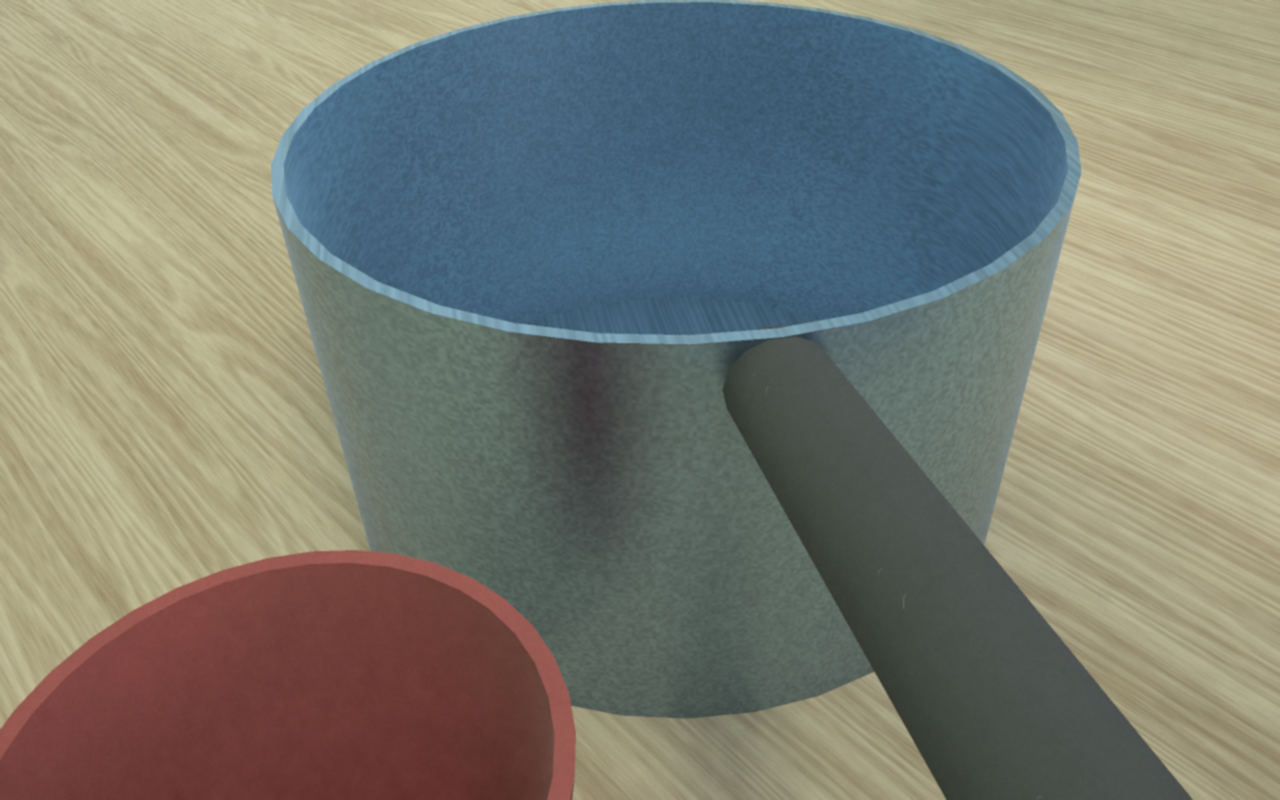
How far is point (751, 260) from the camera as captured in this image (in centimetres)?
41.5

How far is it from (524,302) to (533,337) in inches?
7.95

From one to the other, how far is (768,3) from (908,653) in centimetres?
27.6

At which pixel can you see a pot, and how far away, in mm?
[638,435], 224 mm

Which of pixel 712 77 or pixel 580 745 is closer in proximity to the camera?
pixel 580 745

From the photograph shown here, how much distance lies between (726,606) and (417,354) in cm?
9.0

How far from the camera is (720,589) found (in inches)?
9.92

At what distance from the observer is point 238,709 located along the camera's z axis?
0.194m

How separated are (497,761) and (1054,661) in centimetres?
10.3

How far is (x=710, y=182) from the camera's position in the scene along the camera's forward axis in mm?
401

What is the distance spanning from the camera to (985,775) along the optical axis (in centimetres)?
11.8

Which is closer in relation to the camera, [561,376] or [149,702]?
[149,702]

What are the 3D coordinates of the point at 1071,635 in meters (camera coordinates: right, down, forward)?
(0.115, 0.062, 0.299)

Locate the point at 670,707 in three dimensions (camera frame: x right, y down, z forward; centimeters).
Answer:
(0.8, 7.6, 27.8)

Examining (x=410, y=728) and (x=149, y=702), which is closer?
(x=149, y=702)

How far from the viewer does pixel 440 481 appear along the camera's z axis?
0.830ft

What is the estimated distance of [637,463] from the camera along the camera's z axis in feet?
0.749

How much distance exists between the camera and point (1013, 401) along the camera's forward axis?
10.76 inches
